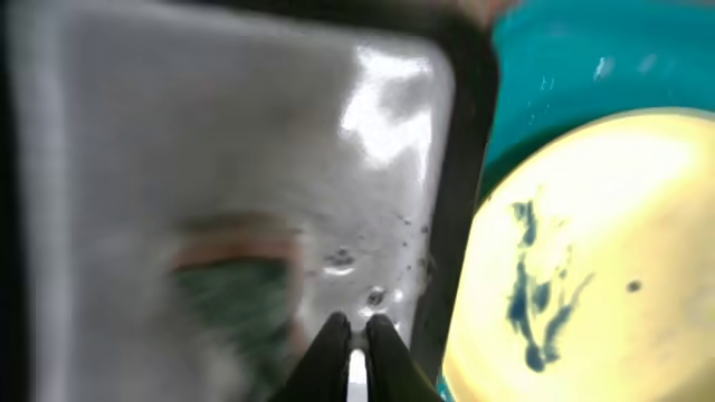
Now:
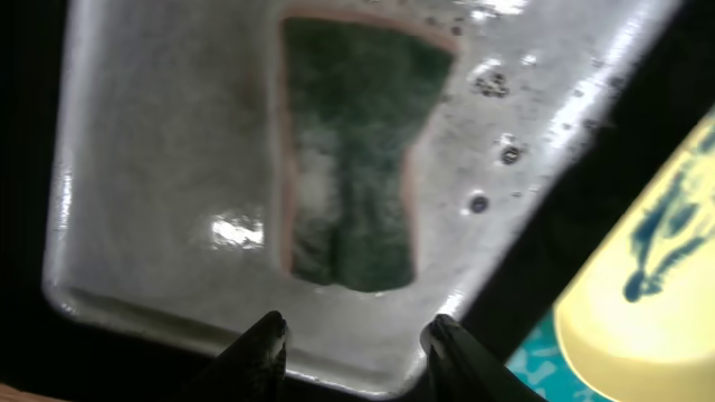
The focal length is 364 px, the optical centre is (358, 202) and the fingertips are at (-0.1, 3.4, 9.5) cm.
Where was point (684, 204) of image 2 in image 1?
[537, 285]
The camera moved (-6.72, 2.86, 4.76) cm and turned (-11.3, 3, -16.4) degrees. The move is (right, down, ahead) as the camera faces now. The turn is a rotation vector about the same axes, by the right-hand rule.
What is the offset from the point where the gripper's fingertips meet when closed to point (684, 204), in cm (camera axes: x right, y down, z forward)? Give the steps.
Same point in image 1: (537, 285)
Lens distortion: small
Corrected for the turn = (537, 285) rotated by (11.3, -3, 16.4) degrees = (489, 253)
Disparity in x = 489 - 684 = -195 px
Pixels from centre = 489 - 358 = 131 px
Depth = (focal length * move right - pixels from centre * move ahead) / disparity = (364 * (-6.72) - 131 * 4.76) / (-195) = (-2446.08 - 623.56) / (-195) = -3069.64 / (-195) = 15.7 cm
Right of the camera = (x - centre x) * depth / focal length = (684 - 358) * 15.7 / 364 = 14.1 cm
Down from the camera = (y - centre y) * depth / focal length = (204 - 202) * 15.7 / 364 = 0.1 cm
From the fingertips = (right, down, depth) - fingertips = (14.1, 0.1, 15.7) - (-0.1, 3.4, 9.5) = (14.2, -3.3, 6.2) cm
Between the fingers? no
